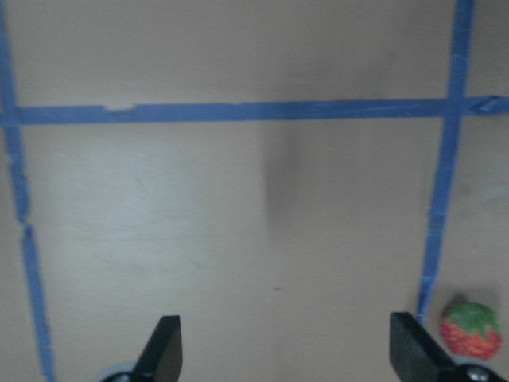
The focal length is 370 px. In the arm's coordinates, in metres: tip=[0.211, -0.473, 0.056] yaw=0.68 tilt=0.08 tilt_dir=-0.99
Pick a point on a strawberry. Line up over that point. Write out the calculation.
Strawberry: at (469, 324)
Spot straight below the gripper: (277, 264)
Error right in the image ≈ 0.111 m
Error up in the image ≈ -0.032 m
Image right, in the arm's axes = (cos(yaw), sin(yaw)) = (cos(0.68), sin(0.68)) = (0.778, 0.629)
Image up, in the arm's axes = (-sin(yaw), cos(yaw)) = (-0.629, 0.778)
Move = error right * image right + error up * image up = 0.111 * (0.778, 0.629) + (-0.032) * (-0.629, 0.778) = (0.106, 0.045) m
Goal = tip + move = (0.211, -0.473) + (0.106, 0.045) = (0.317, -0.428) m
Length of the move = sqrt(0.106^2 + 0.045^2) = 0.115 m
Lined up before the move (within 0.02 m)? 0.115 >= 0.02, so no
